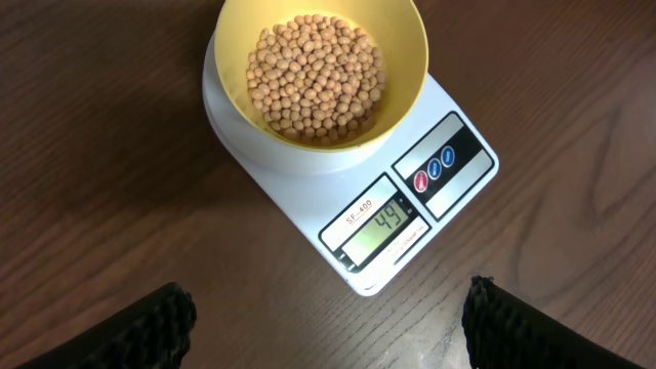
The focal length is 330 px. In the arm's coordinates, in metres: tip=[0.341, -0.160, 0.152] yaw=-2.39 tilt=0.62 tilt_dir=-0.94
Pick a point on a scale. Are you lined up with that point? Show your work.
Scale: pixel (451, 178)
Going straight down, the gripper lands at: (309, 262)
Error right in the image ≈ 0.105 m
Error up in the image ≈ 0.064 m
Image right, in the arm's axes = (cos(yaw), sin(yaw)) = (cos(-2.39), sin(-2.39)) = (-0.731, -0.683)
Image up, in the arm's axes = (-sin(yaw), cos(yaw)) = (0.683, -0.731)
Move = error right × image right + error up × image up = 0.105 × (-0.731, -0.683) + 0.064 × (0.683, -0.731) = (-0.033, -0.118) m
New position = tip + move = (0.341, -0.160) + (-0.033, -0.118) = (0.308, -0.278) m
Distance to move = √((-0.033)² + (-0.118)²) = 0.123 m
Lined up (within 0.02 m)? 0.123 ≥ 0.02, so no
